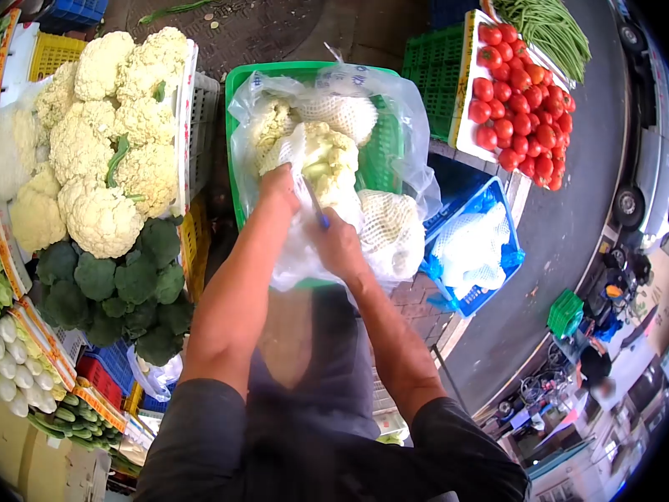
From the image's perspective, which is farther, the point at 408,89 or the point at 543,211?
the point at 543,211

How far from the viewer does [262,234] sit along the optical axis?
0.36 m

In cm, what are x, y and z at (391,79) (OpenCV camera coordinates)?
(12.1, -34.1, 42.3)

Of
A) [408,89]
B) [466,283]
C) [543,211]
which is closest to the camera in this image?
[408,89]

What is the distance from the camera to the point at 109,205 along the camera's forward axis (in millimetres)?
330

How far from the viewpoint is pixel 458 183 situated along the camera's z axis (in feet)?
2.79

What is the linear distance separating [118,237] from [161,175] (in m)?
0.17

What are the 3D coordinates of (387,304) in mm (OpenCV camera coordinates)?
(86, 86, 402)

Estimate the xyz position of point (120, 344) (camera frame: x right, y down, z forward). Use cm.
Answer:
(-114.8, 53.2, 95.8)

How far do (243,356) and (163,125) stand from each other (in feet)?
1.55

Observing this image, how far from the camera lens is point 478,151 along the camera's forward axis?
617 millimetres

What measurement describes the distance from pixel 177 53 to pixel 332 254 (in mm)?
512

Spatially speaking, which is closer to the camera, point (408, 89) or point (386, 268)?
point (408, 89)

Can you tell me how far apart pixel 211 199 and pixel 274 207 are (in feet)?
1.94

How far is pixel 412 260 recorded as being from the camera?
624mm

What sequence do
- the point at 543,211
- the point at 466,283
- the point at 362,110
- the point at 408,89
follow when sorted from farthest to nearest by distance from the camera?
the point at 543,211 > the point at 466,283 > the point at 362,110 > the point at 408,89

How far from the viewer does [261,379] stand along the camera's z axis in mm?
562

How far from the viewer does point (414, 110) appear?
0.41 metres

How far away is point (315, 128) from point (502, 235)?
0.84 m

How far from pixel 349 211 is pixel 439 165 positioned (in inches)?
24.47

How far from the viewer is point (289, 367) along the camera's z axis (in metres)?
1.42

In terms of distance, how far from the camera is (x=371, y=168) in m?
0.74

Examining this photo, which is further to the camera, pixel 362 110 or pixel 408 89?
pixel 362 110
